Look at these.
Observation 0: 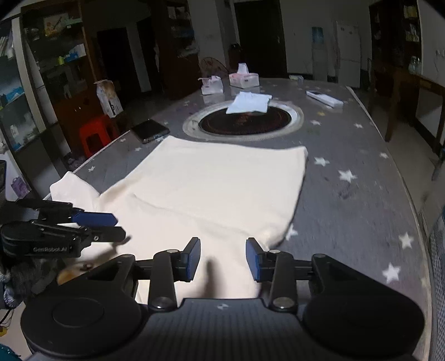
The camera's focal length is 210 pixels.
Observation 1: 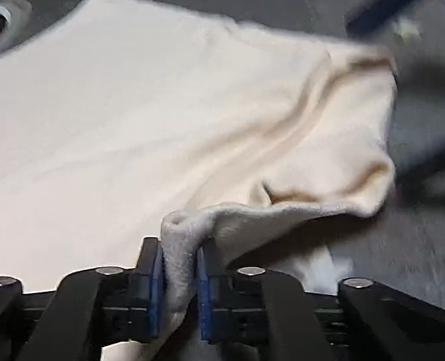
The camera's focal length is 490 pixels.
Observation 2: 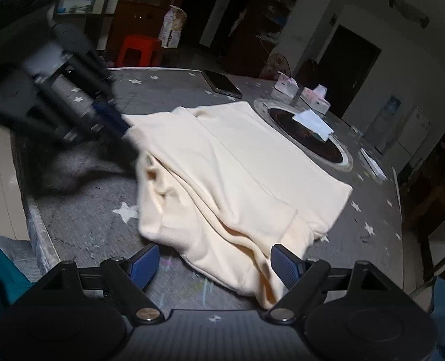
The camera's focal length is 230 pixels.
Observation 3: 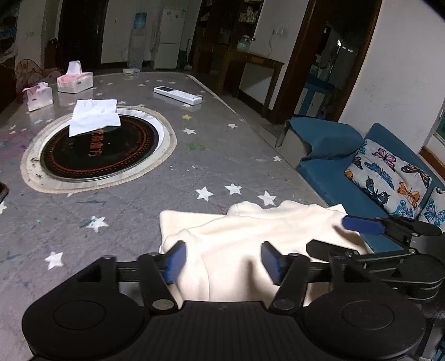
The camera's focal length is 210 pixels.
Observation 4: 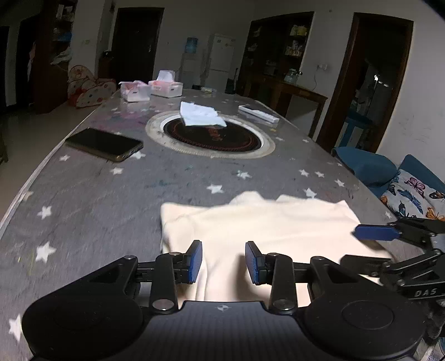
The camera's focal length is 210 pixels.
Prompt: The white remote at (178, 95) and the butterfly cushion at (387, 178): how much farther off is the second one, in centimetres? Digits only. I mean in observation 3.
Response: 49.4

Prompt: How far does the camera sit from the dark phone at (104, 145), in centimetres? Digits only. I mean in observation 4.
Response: 32.1

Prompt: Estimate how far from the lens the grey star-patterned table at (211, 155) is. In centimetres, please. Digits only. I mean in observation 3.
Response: 35.2

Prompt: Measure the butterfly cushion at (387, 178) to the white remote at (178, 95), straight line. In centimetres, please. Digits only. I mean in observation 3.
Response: 128.0

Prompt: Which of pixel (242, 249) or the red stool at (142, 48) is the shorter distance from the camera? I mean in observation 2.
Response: pixel (242, 249)

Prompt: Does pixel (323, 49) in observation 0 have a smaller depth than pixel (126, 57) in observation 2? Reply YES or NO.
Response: NO

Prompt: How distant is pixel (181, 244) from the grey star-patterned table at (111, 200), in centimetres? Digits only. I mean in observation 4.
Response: 12.5

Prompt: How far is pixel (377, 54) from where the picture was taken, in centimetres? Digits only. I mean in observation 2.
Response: 337.7

